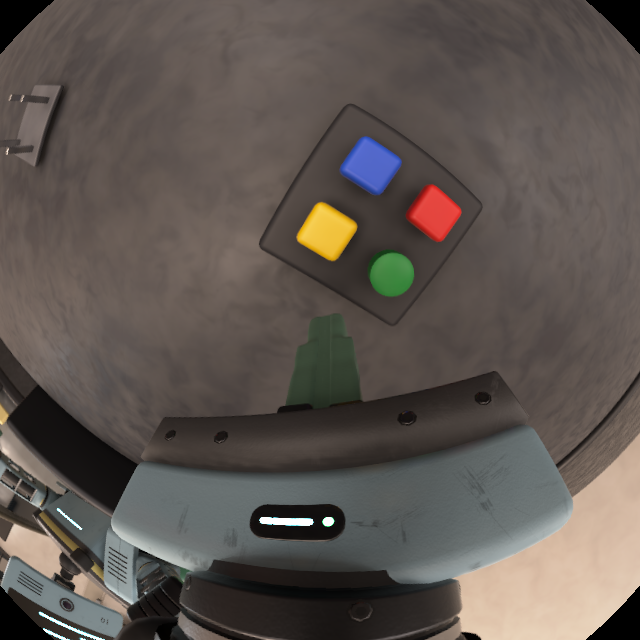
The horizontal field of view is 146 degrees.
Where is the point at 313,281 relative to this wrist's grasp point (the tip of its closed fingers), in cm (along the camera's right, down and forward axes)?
(-1.0, -3.4, 2.9)

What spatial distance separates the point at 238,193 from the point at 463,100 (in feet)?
0.593

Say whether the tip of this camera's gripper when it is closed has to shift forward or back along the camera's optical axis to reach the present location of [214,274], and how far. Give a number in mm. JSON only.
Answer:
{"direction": "forward", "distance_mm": 28}

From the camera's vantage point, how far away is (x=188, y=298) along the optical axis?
0.191 meters

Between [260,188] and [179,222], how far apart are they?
2.75 inches

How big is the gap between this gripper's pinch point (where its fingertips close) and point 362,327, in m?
0.052

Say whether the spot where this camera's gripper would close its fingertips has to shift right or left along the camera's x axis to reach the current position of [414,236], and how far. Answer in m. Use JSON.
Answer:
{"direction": "right", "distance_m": 0.052}

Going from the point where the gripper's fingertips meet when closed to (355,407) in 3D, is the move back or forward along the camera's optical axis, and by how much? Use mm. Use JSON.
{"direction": "back", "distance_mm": 90}

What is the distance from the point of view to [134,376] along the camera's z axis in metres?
0.239

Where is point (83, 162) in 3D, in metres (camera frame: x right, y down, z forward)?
(-0.227, -0.151, 0.128)

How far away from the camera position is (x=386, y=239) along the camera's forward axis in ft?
0.469

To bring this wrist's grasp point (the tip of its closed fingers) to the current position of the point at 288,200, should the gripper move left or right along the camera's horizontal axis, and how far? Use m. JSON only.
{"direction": "left", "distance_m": 0.024}

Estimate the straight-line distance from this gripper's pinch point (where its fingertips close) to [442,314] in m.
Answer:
0.102

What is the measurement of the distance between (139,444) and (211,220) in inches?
15.94

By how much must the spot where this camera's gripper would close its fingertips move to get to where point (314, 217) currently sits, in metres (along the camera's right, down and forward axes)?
(-0.009, -0.059, -0.030)

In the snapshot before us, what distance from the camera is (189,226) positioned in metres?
0.163

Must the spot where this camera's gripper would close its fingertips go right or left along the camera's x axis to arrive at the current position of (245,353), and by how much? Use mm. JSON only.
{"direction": "left", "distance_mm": 71}

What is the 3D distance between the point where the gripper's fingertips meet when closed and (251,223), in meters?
0.092

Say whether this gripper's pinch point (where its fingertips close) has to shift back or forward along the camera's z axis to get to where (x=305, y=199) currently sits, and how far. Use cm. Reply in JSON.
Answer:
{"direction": "back", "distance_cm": 1.8}

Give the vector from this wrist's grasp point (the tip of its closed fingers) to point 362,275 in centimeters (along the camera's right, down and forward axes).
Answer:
(2.1, -3.4, 0.2)
